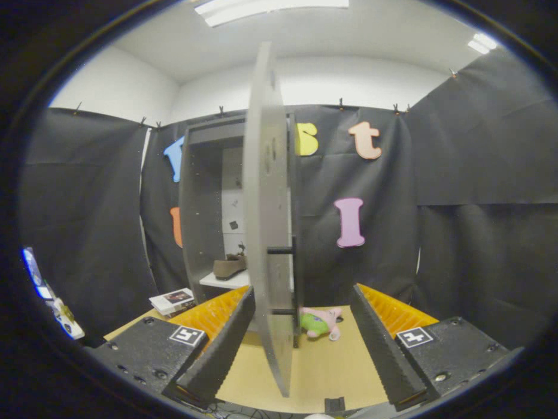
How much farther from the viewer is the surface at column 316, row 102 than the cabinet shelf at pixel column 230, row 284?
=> Around 53.1cm
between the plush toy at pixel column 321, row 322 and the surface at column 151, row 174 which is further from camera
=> The surface at column 151, row 174
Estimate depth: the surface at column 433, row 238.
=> Around 83.3cm
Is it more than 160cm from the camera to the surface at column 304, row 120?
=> No
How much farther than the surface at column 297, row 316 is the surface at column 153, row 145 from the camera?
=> Around 70.3cm
